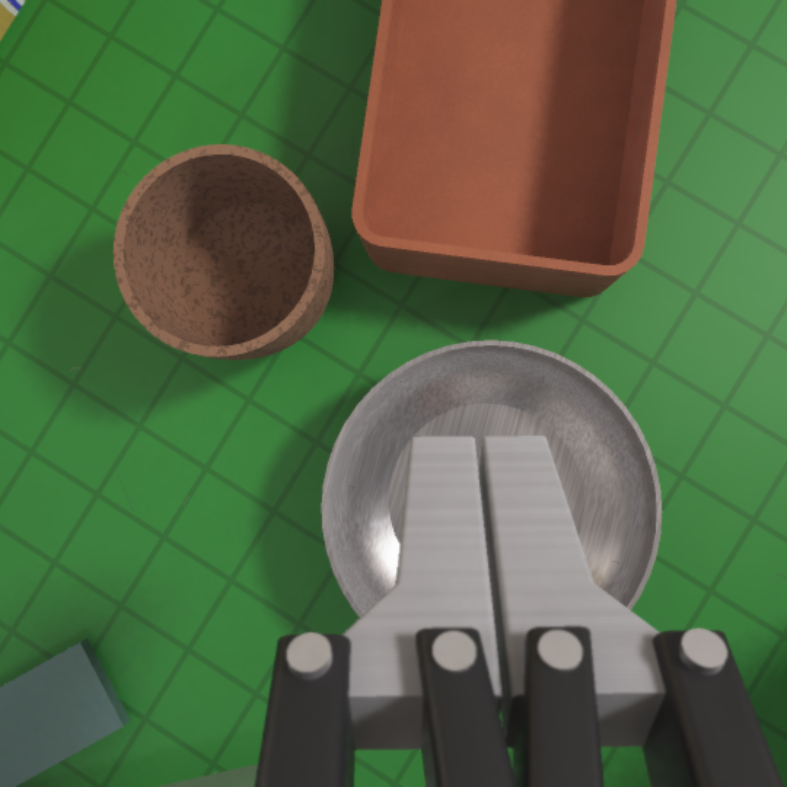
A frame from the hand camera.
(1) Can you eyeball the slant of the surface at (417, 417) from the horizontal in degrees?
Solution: 31
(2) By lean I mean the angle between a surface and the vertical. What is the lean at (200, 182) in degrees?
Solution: 4
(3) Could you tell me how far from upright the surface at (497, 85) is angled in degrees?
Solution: 90
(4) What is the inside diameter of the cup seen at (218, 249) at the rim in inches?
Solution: 1.8
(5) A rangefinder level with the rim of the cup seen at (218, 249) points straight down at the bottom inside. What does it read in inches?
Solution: 1.1
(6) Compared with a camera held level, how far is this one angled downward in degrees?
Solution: 85
